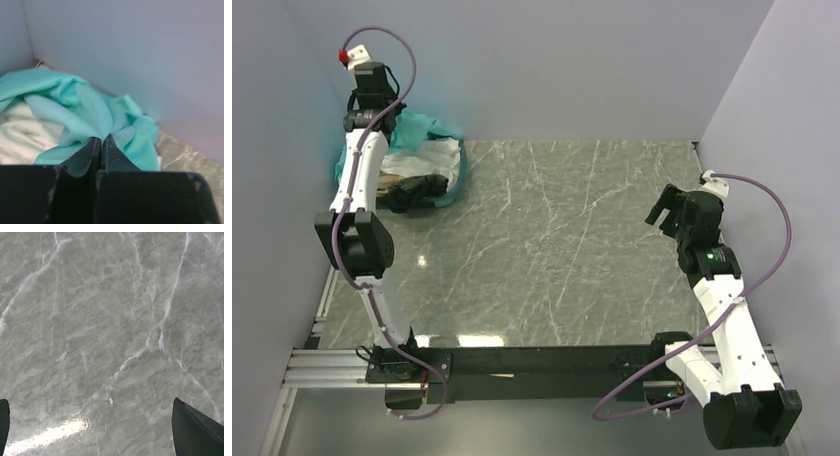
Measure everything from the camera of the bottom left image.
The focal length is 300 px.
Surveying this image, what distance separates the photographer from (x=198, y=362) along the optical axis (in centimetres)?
34.7

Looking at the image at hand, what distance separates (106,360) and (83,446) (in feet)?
0.345

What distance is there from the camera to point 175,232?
39.6 centimetres

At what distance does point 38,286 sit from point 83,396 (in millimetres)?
163

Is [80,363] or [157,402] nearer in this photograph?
[157,402]

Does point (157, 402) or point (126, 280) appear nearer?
point (157, 402)

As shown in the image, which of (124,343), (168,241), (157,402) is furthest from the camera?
(168,241)

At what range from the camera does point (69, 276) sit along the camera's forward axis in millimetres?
408

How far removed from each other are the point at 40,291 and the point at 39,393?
0.137m

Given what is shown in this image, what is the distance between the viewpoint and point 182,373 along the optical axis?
1.139ft

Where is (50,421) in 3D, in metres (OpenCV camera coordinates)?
(-0.075, 0.095, 0.361)

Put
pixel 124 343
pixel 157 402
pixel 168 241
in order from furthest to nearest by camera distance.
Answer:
pixel 168 241
pixel 124 343
pixel 157 402

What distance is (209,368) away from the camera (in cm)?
34.3

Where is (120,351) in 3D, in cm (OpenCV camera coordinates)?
(1.0, 0.9, 36.8)

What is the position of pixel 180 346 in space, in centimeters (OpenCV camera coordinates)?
(8.0, 0.3, 35.6)

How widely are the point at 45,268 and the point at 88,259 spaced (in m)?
0.060

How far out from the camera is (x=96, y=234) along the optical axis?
1.369 ft

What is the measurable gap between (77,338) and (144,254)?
0.444 ft

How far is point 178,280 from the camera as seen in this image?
378 millimetres

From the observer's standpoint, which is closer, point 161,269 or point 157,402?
point 157,402

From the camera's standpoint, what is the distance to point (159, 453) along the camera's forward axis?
32.8 centimetres

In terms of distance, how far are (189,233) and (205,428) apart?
13.36 inches

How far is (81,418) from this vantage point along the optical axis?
0.355 metres
